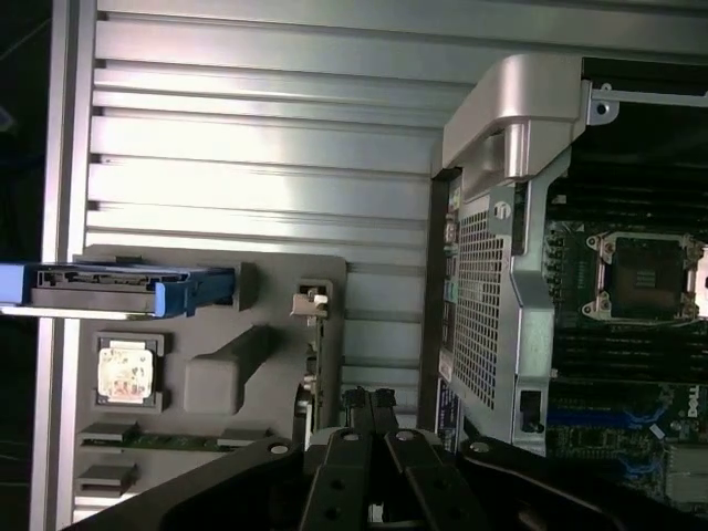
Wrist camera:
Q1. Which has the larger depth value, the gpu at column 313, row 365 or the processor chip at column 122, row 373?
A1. The processor chip

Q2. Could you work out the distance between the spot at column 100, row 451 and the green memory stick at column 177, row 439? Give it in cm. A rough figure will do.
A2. 6 cm

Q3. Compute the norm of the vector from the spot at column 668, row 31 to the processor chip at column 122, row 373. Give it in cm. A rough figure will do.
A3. 54 cm

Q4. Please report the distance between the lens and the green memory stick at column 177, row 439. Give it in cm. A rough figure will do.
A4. 35 cm

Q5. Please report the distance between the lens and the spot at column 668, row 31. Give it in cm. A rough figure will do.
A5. 37 cm

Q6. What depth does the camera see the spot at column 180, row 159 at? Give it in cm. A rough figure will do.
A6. 37 cm

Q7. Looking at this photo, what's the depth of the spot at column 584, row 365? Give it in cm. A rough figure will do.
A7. 35 cm

